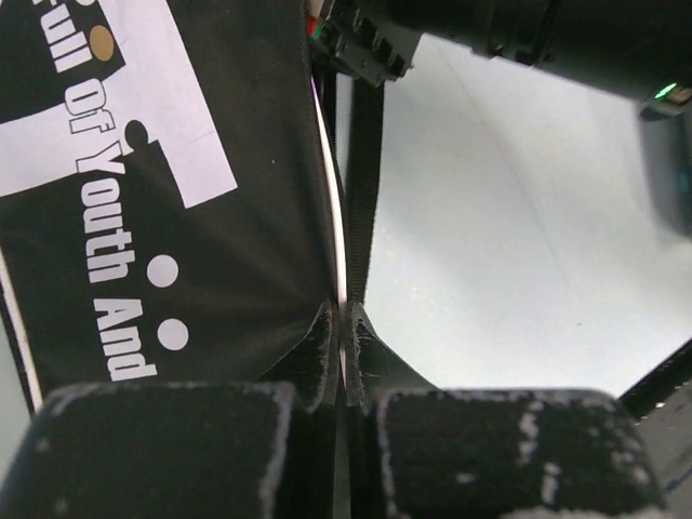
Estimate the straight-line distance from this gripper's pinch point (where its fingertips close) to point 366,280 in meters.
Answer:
0.105

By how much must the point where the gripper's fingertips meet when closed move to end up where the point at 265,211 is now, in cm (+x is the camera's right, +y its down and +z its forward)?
(-3.5, -3.9, 3.7)

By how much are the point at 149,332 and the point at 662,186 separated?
352mm

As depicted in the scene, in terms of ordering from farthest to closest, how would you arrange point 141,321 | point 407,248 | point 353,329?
point 407,248 > point 141,321 > point 353,329

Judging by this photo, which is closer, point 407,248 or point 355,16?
point 355,16

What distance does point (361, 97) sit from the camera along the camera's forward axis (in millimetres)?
244

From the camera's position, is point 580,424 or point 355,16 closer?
point 580,424

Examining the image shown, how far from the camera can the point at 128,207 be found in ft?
0.649

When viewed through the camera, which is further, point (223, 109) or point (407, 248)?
point (407, 248)

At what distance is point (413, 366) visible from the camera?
263 mm

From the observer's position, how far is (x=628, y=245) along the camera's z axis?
0.974ft

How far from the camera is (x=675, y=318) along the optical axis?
30.8cm

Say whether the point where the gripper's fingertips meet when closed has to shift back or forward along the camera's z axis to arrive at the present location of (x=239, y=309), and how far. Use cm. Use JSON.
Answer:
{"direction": "forward", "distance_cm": 4.2}

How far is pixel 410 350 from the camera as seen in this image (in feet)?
0.862

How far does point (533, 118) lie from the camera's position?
278mm

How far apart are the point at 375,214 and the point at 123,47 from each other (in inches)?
6.02

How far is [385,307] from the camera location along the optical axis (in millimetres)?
258

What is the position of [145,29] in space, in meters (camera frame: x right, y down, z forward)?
(-0.091, -0.104, 0.187)

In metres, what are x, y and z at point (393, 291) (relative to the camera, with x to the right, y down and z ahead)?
(0.028, 0.020, 0.259)

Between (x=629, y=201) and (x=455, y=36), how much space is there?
22.5 centimetres

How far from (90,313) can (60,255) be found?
3.2cm

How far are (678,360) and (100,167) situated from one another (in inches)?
16.11

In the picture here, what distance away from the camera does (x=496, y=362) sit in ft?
0.908

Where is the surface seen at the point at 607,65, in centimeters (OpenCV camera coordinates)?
(8.1, -6.1, 12.9)

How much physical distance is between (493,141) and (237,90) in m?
0.170

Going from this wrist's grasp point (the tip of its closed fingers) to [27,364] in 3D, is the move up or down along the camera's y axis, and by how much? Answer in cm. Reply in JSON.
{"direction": "down", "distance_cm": 3.7}

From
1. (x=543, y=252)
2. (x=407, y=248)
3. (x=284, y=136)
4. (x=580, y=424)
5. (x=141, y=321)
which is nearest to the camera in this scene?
(x=580, y=424)
